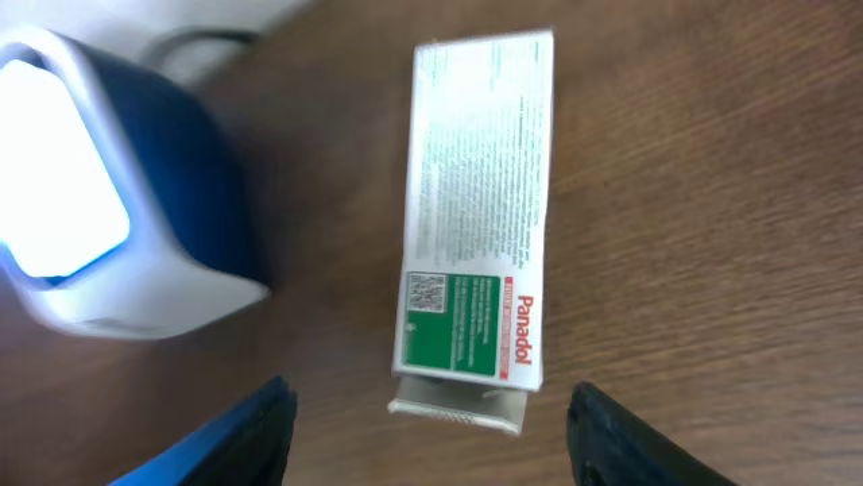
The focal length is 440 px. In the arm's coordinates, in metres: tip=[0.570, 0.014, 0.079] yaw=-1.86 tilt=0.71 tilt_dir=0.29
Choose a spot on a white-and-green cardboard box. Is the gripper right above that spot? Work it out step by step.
White-and-green cardboard box: at (468, 321)
Where the gripper would land: (517, 362)
Error right in the picture: about -0.020 m
Error up in the picture: about 0.015 m
Picture right, in the arm's axes = (cos(yaw), sin(yaw)) = (cos(-1.86), sin(-1.86)) = (-0.285, -0.958)
Picture up, in the arm's axes = (-sin(yaw), cos(yaw)) = (0.958, -0.285)
Move = error right * picture right + error up * picture up = -0.020 * (-0.285, -0.958) + 0.015 * (0.958, -0.285) = (0.020, 0.015) m
Target = tip + move = (0.570, 0.014) + (0.020, 0.015) = (0.590, 0.029) m
Length of the move = sqrt(0.020^2 + 0.015^2) = 0.025 m
Lined up (within 0.02 m)? 0.025 >= 0.02, so no
